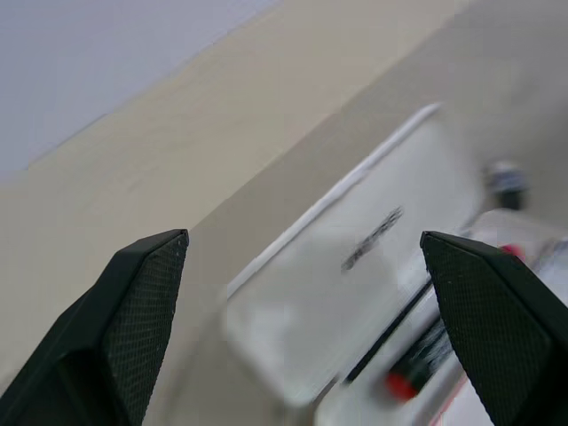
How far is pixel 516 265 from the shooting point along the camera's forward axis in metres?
0.072

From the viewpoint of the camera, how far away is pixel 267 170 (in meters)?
0.410

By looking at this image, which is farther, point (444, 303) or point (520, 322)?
point (444, 303)

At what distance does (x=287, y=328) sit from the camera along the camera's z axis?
0.698 feet

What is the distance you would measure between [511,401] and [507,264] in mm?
26

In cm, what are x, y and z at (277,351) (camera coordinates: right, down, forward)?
(-0.3, 8.3, 21.1)

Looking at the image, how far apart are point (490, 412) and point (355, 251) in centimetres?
15.9

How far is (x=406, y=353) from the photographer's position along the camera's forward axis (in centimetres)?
21.4

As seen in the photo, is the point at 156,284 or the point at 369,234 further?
the point at 369,234

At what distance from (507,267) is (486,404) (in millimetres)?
29

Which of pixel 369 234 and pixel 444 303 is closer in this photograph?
pixel 444 303

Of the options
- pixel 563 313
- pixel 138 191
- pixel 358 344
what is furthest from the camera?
pixel 138 191

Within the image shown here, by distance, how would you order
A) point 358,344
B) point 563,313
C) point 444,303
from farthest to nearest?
point 358,344 > point 444,303 > point 563,313

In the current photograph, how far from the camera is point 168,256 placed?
8.8 centimetres

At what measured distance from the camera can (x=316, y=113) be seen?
46.4cm

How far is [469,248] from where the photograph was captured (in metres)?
0.080

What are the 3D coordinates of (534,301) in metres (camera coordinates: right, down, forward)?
(0.046, 0.016, 0.064)

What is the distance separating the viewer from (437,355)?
0.206 m

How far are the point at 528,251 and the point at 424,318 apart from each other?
89mm

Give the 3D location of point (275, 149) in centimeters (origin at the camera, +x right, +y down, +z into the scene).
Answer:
(-0.9, -8.0, 43.4)

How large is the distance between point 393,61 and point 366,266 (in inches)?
14.91

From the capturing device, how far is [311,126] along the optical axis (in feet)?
1.463

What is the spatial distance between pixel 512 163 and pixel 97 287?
0.330 m
